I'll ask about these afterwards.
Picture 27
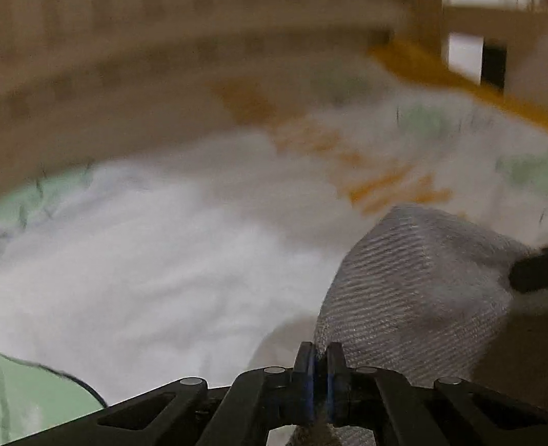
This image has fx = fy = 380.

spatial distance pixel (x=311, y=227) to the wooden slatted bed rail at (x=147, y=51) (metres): 0.698
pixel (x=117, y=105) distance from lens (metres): 0.791
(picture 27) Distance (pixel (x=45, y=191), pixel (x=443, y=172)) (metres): 0.562
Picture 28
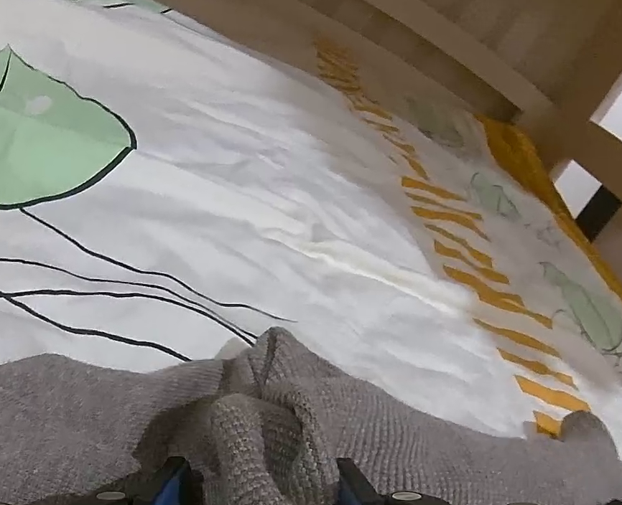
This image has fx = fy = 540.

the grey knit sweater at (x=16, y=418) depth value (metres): 0.105
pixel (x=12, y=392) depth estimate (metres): 0.110
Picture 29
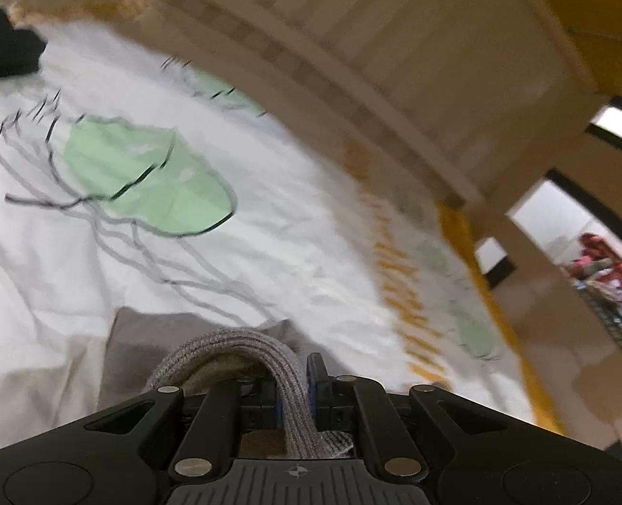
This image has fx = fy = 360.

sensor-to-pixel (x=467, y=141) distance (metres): 1.189
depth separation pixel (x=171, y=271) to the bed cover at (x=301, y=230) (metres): 0.218
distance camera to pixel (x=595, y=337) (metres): 0.689
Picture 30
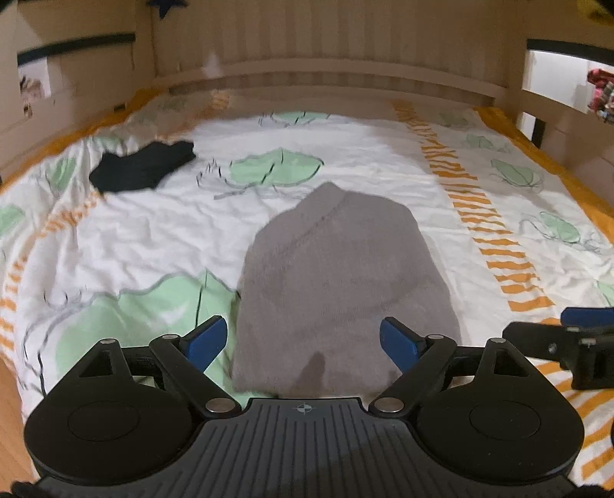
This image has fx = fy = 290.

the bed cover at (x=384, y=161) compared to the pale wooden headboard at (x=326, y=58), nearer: bed cover
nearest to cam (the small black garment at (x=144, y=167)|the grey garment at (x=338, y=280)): grey garment
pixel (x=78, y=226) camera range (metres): 0.448
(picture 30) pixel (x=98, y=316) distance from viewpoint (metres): 0.214
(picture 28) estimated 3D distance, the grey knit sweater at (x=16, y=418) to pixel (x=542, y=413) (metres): 0.313
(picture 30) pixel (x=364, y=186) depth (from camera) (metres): 0.538
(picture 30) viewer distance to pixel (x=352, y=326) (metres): 0.231
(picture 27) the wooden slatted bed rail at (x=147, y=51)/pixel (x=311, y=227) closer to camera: pixel (x=311, y=227)
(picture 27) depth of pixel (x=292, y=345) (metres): 0.246
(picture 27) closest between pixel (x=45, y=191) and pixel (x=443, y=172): pixel (x=443, y=172)
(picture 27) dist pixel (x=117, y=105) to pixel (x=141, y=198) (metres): 0.471
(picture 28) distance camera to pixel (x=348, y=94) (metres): 0.799
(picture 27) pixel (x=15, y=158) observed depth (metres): 0.672
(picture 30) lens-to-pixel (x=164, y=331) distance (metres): 0.271
